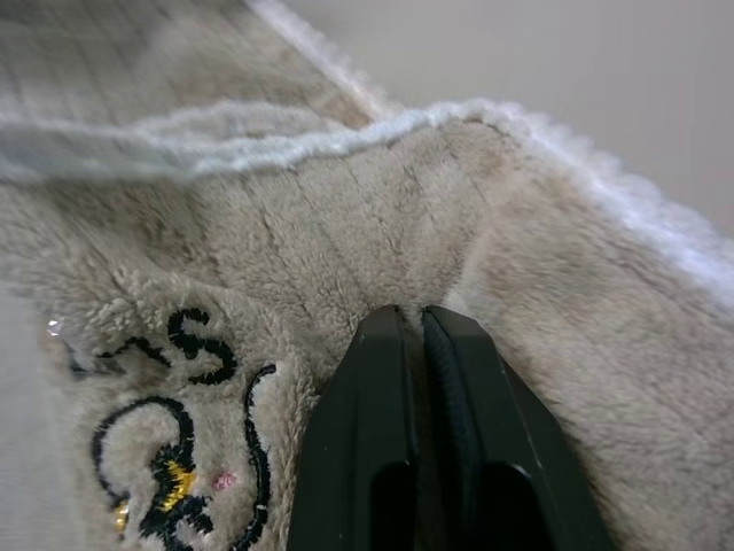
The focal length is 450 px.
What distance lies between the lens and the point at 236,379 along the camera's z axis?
0.079 metres

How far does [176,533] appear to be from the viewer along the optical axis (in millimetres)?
67

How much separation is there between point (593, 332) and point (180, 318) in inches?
2.91

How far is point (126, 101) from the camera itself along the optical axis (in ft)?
0.426

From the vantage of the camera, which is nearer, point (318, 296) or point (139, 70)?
point (318, 296)

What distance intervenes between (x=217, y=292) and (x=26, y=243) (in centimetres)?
3.1

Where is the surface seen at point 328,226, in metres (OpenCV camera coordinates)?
(-0.007, -0.011, 0.100)

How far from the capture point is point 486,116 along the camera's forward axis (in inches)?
4.22

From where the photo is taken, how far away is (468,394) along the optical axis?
66 mm

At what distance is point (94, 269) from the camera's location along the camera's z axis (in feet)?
0.243

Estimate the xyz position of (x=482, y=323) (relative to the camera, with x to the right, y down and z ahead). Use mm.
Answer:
(24, 10, 89)

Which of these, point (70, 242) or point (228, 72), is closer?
point (70, 242)

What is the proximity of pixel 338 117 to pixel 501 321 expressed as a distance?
0.068m

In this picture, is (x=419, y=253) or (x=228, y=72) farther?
(x=228, y=72)

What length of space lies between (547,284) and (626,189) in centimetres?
2.6

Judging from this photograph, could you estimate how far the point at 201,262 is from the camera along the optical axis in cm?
8.8

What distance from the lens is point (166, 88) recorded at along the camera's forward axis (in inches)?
5.23

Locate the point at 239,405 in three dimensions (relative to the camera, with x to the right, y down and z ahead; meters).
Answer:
(-0.021, 0.023, 0.078)

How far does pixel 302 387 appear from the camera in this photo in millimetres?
80

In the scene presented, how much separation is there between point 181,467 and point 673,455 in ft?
0.254
